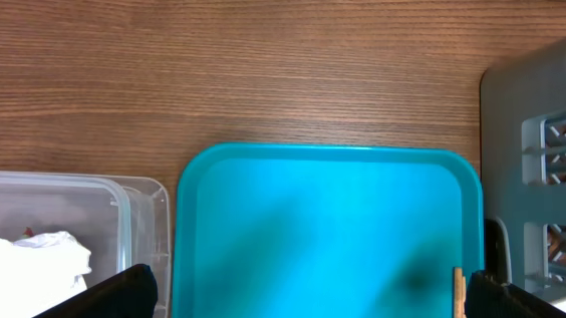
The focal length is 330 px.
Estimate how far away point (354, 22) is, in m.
0.346
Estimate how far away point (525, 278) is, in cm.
29.6
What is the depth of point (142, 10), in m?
0.312
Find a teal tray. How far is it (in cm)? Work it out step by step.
Location: (327, 233)
Edges: (176, 245), (482, 245)
Span in the image = 482 − 176 = 306 px
True span ≈ 29.9 cm
Depth = focal length × true span / span in the image = 330 × 29.9 / 306 = 32.2 cm
